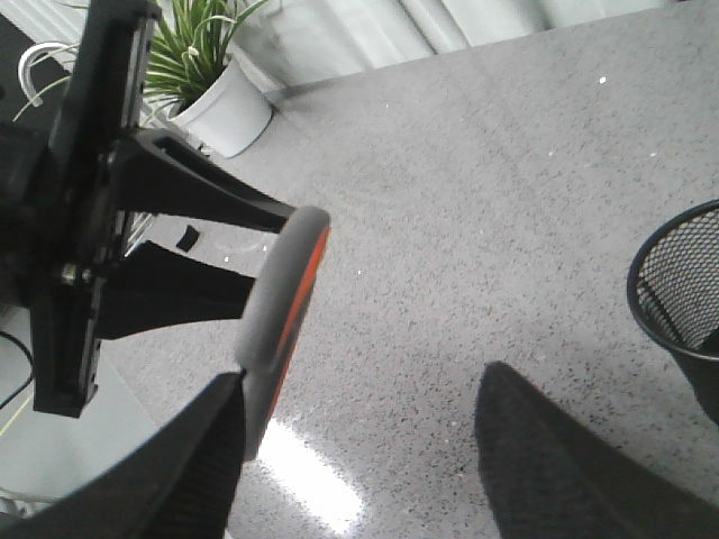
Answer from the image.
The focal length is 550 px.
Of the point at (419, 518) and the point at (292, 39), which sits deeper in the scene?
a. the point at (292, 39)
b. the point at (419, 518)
a
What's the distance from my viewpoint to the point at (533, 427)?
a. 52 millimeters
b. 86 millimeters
b
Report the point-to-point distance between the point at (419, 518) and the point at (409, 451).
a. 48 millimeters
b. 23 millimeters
a
